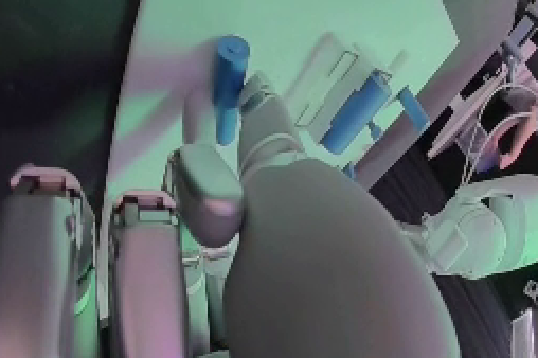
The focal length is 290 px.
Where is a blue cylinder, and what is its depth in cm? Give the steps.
Location: (354, 117)
Opposite edges: (326, 148), (384, 81)
Size in the image = √((384 − 326)² + (148 − 81)²) = 89 px
True size ≈ 5.8 cm
Depth = focal length × true size ÷ size in the image = 290 × 5.8 ÷ 89 = 18.9 cm
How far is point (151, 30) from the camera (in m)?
0.094
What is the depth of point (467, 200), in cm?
34.2
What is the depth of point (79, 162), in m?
0.121
